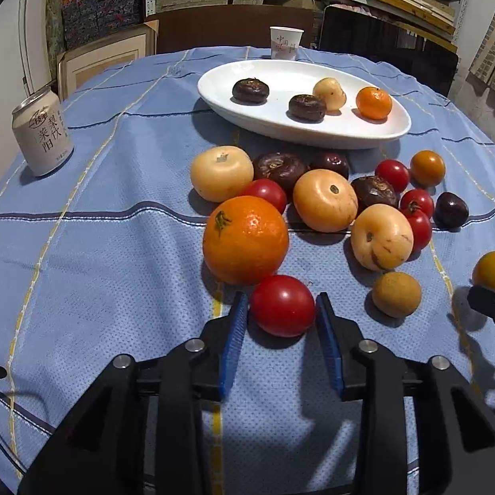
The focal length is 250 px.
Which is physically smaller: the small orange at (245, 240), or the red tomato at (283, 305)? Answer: the red tomato
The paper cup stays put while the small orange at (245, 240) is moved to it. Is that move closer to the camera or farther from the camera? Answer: farther
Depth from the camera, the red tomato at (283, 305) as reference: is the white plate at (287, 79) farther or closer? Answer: farther
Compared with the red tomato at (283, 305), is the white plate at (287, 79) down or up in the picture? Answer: up
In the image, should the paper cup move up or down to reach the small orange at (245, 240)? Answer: down
